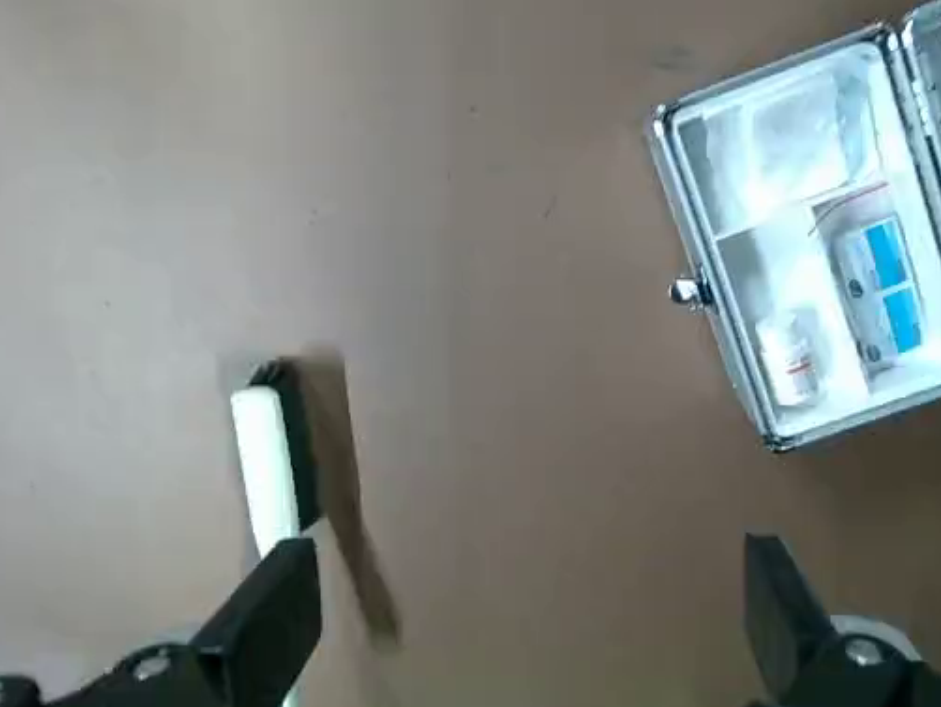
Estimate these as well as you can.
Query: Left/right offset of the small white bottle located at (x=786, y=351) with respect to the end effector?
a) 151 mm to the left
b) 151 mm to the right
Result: b
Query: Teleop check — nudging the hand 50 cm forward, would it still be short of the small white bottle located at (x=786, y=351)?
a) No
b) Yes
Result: a
